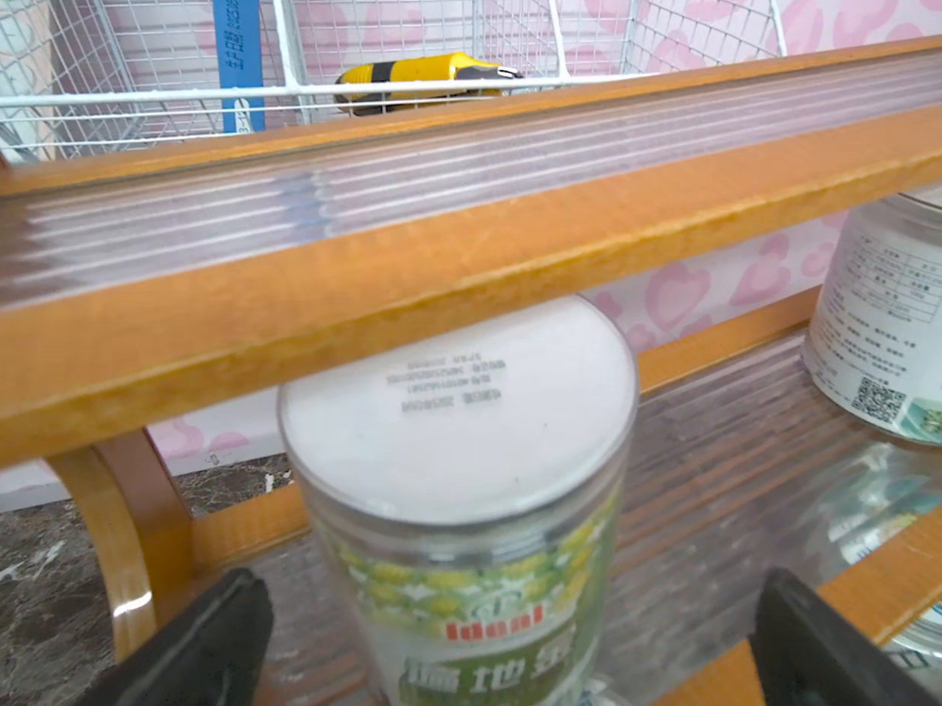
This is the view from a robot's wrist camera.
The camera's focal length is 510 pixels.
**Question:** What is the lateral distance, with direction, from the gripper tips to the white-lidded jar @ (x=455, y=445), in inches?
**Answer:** Estimate: 0.4 in left.

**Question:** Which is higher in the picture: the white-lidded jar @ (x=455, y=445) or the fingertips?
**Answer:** The white-lidded jar @ (x=455, y=445) is higher in the picture.

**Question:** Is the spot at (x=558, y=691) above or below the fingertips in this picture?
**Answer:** In the picture, the spot at (x=558, y=691) is below the fingertips.

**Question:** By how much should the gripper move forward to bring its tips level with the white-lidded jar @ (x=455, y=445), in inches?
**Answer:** 0.6 in more.

